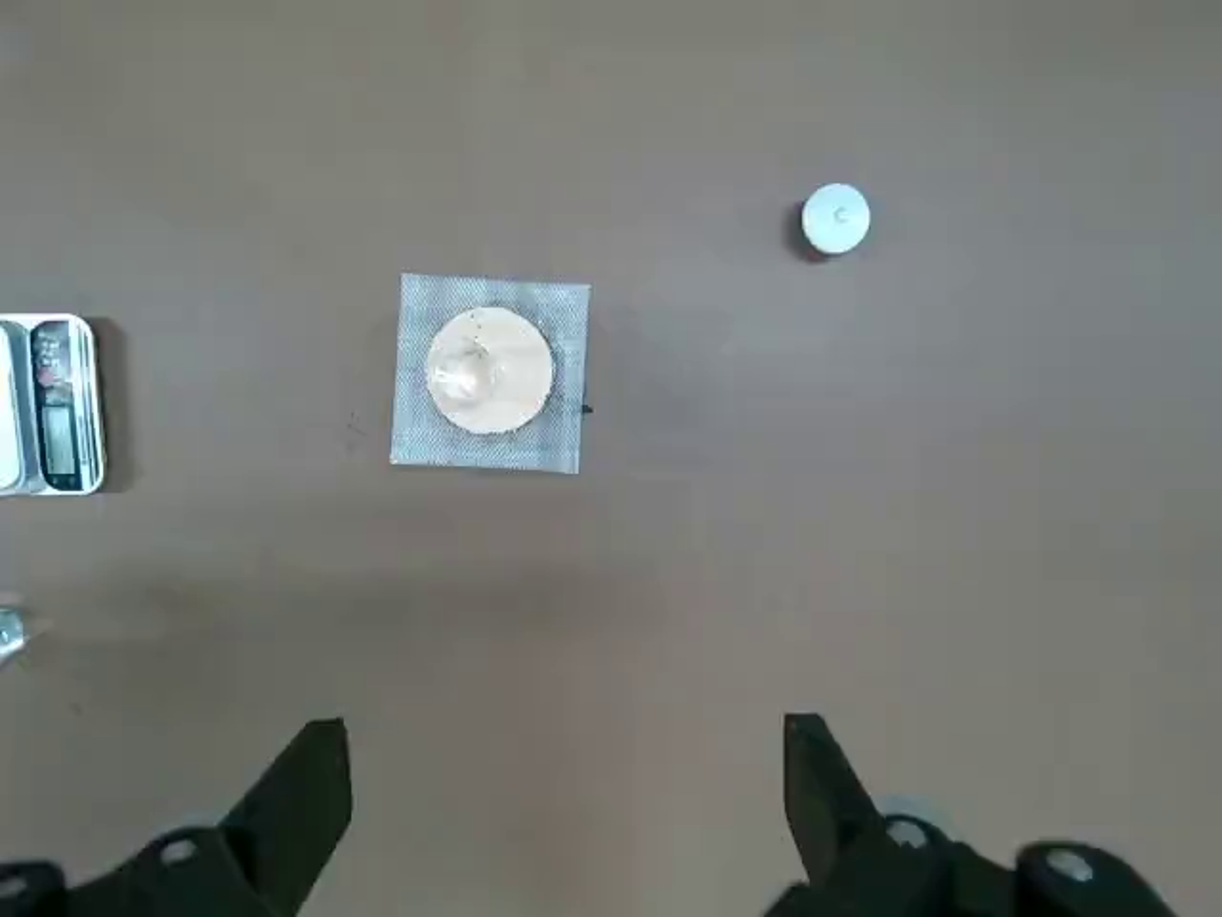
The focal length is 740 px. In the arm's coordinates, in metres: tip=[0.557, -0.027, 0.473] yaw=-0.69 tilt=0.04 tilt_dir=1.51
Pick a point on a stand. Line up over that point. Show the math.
Stand: at (487, 373)
Where the gripper would land: (620, 481)
Gap right in the image ≈ -0.083 m
Gap up in the image ≈ 0.085 m
Image right, in the arm's axes = (cos(yaw), sin(yaw)) = (cos(-0.69), sin(-0.69)) = (0.771, -0.637)
Image up, in the arm's axes = (-sin(yaw), cos(yaw)) = (0.637, 0.771)
Move = gap right × image right + gap up × image up = -0.083 × (0.771, -0.637) + 0.085 × (0.637, 0.771) = (-0.010, 0.118) m
Target = tip + move = (0.557, -0.027) + (-0.010, 0.118) = (0.547, 0.091) m
Distance to move = √((-0.010)² + 0.118²) = 0.118 m
Lined up already (within 0.02 m)? 0.118 ≥ 0.02, so no
